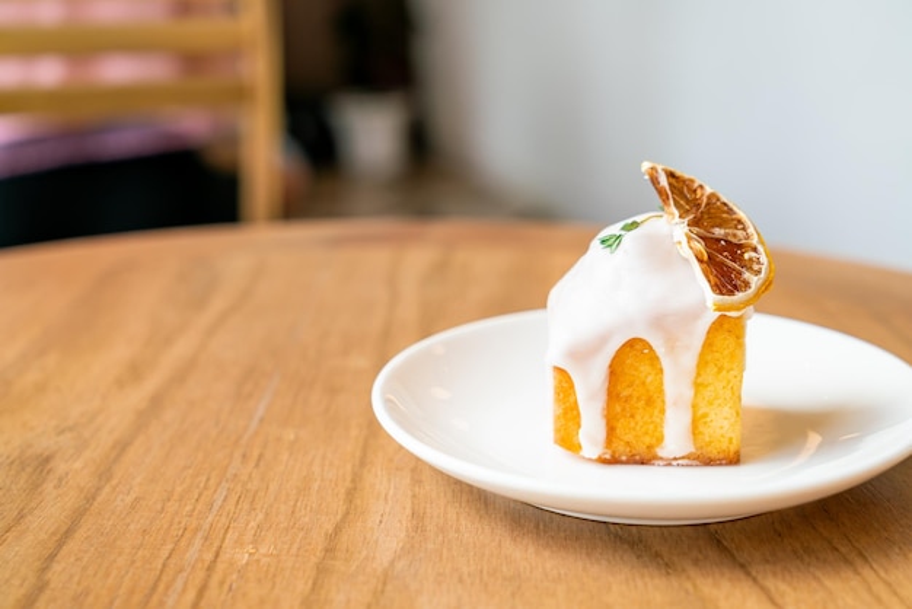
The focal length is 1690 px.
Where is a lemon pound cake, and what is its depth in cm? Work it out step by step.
Position in the image: (659, 332)
Endpoints: (621, 461), (700, 184)
Apparent size = √((700 - 621)² + (461 - 184)²) = 288 px
Real size ≈ 7.8 cm
Distance = focal length × real size / apparent size = 1690 × 7.8 / 288 = 45.8 cm
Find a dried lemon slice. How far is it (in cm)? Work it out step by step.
Position in the image: (714, 239)
Endpoints: (649, 162), (756, 300)
Apparent size = √((756 - 649)² + (300 - 162)²) = 175 px
Real size ≈ 4.7 cm
Distance = focal length × real size / apparent size = 1690 × 4.7 / 175 = 45.4 cm
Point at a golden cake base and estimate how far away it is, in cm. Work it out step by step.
Position in the image: (649, 402)
Endpoints: (554, 429), (742, 382)
Apparent size = √((742 - 554)² + (429 - 382)²) = 194 px
Real size ≈ 5.2 cm
Distance = focal length × real size / apparent size = 1690 × 5.2 / 194 = 45.3 cm
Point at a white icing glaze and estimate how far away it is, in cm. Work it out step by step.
Position in the image: (624, 315)
Endpoints: (606, 455), (633, 219)
Apparent size = √((633 - 606)² + (455 - 219)²) = 238 px
Real size ≈ 6.4 cm
Distance = focal length × real size / apparent size = 1690 × 6.4 / 238 = 45.4 cm
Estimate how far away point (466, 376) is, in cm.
51.2
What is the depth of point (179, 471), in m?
0.481
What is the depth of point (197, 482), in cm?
47.2
